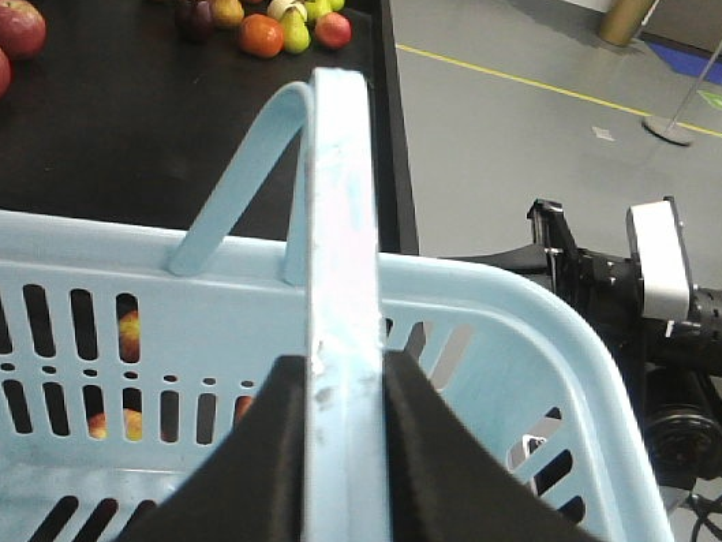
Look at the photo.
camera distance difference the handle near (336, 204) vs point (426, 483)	6.1cm
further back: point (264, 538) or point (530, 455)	point (530, 455)
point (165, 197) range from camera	84.5cm
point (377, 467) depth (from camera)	10.4cm
